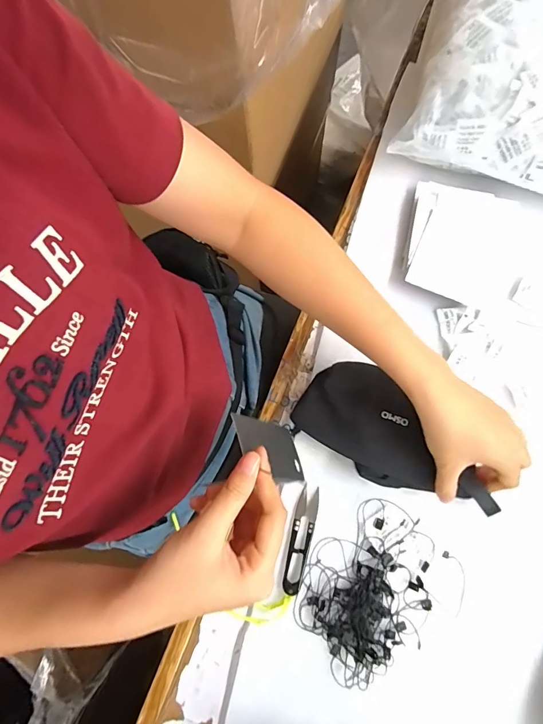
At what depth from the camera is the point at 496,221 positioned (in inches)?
17.70

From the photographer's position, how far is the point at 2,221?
0.181 metres

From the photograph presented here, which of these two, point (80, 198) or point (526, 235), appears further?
point (526, 235)

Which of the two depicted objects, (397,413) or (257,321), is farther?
(257,321)

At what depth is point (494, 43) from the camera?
426 millimetres

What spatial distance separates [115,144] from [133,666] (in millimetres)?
1107

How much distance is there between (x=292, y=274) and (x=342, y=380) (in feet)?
0.405

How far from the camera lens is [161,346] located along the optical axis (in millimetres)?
317

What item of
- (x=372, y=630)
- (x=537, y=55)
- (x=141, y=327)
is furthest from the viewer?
(x=537, y=55)

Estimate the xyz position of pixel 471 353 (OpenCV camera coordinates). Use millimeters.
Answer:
(221, -10, 429)

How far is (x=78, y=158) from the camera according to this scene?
21.0cm

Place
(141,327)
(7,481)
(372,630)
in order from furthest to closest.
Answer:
(372,630)
(141,327)
(7,481)

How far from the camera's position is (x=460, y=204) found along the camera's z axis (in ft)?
1.499

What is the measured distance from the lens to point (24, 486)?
0.226 meters

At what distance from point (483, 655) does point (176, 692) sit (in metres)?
0.298

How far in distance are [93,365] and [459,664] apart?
0.429 metres

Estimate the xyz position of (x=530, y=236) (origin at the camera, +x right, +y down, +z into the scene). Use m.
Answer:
(0.303, -0.146, 0.453)

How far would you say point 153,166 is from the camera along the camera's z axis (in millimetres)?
241

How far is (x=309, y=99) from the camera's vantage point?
3.235 feet

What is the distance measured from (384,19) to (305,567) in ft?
4.130

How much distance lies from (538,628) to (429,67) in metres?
0.616

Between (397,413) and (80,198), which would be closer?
(80,198)

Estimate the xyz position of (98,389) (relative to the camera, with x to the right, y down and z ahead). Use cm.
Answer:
(-12.6, 2.0, 28.3)
